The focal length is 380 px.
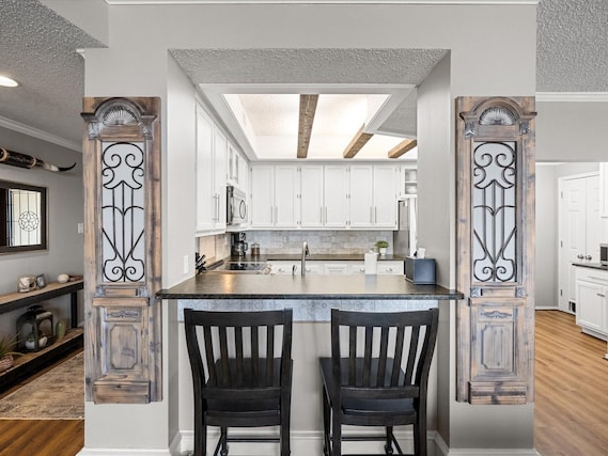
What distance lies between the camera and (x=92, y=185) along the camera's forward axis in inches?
79.5

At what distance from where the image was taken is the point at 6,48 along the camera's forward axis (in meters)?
2.04

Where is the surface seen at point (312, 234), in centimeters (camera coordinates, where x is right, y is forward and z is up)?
(13, 602, -10)

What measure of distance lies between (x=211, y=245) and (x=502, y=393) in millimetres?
3304

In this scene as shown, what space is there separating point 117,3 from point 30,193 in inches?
114

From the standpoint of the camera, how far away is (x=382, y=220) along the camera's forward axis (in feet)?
18.8

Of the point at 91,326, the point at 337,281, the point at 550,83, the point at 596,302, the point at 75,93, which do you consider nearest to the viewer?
the point at 91,326

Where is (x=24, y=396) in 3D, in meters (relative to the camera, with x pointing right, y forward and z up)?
(-2.31, 3.10, -1.39)

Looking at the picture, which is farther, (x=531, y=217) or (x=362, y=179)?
(x=362, y=179)

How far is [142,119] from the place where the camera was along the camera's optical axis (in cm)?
201

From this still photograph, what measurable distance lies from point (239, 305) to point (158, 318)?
1.48 feet

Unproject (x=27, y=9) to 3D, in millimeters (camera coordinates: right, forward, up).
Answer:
(-1217, 1654, 963)

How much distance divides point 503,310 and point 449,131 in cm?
100

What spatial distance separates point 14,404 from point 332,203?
4.24m

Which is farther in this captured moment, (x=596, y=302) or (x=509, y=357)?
(x=596, y=302)

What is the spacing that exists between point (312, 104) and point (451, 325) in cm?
200

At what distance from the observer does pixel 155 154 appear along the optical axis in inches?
79.9

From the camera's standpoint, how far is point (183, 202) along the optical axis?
2301 millimetres

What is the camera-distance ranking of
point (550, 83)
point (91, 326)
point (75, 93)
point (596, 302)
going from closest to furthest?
point (91, 326) < point (75, 93) < point (550, 83) < point (596, 302)

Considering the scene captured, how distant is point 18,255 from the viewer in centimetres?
385

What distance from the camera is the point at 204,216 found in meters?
2.97

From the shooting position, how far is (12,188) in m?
3.74
